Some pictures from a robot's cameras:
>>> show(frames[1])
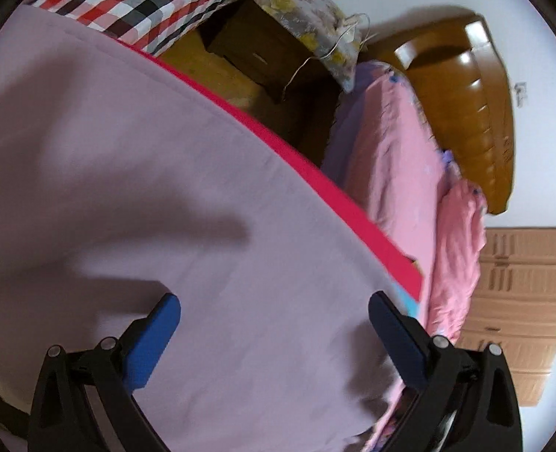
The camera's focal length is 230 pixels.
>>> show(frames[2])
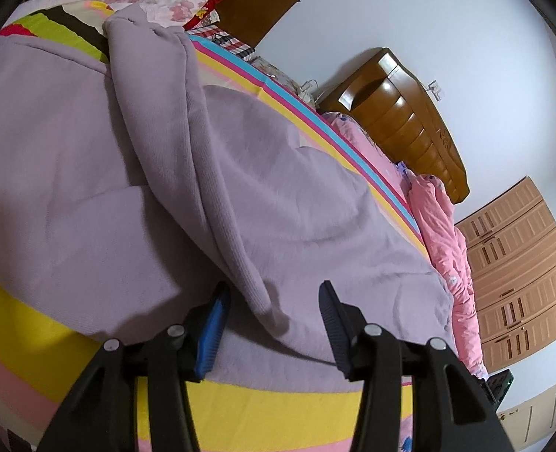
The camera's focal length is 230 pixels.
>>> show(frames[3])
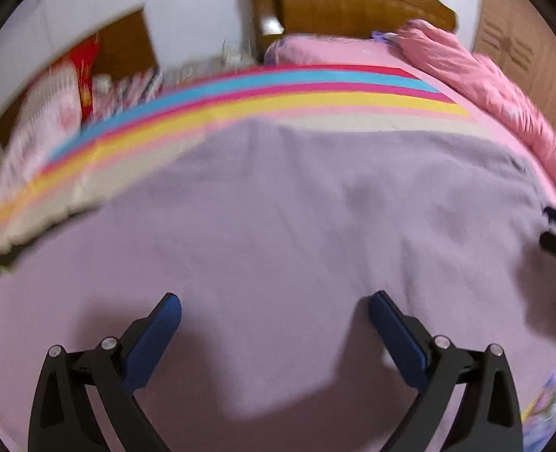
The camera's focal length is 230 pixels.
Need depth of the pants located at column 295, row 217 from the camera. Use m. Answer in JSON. {"value_m": 0.143}
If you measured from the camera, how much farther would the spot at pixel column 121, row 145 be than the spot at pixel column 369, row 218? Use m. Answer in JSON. {"value_m": 0.067}
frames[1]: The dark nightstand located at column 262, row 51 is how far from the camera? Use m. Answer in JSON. {"value_m": 0.666}
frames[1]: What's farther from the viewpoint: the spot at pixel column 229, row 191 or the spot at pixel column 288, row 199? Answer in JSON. {"value": "spot at pixel column 288, row 199"}
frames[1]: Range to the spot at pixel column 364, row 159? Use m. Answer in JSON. {"value_m": 0.566}
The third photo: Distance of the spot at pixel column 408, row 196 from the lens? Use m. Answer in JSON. {"value_m": 0.151}
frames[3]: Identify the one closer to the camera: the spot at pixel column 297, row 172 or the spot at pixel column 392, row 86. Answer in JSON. {"value": "spot at pixel column 297, row 172"}
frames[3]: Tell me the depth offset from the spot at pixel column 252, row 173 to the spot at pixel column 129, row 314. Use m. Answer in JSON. {"value_m": -0.053}
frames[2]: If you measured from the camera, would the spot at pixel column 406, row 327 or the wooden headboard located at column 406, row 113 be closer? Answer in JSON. {"value": "spot at pixel column 406, row 327"}
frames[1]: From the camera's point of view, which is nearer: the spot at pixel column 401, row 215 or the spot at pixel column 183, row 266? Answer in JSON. {"value": "spot at pixel column 183, row 266"}
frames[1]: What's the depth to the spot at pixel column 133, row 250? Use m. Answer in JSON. {"value_m": 0.096}
